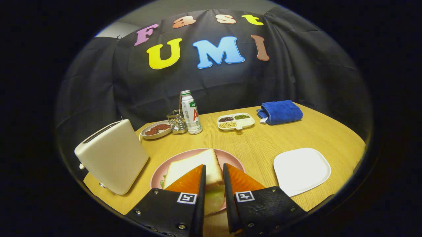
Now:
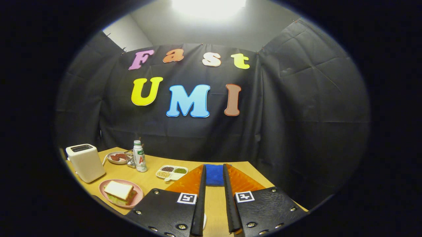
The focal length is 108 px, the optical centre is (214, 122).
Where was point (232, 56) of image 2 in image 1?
[243, 16]
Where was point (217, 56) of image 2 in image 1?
[228, 16]
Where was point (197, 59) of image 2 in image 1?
[211, 20]
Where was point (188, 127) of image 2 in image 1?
[225, 74]
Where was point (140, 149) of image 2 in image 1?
[192, 100]
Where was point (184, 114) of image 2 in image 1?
[218, 62]
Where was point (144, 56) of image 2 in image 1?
[148, 30]
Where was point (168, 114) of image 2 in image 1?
[199, 66]
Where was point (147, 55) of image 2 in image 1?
[151, 29]
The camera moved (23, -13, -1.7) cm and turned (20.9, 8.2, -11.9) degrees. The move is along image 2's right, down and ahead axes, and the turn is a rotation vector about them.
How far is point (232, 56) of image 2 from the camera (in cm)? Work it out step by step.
Match in image 1: (243, 16)
Lens distortion: too large to triangulate
Estimated depth ≈ 92.4 cm
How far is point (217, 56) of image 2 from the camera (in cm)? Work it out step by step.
Match in image 1: (228, 16)
Lens distortion: too large to triangulate
Estimated depth ≈ 90.2 cm
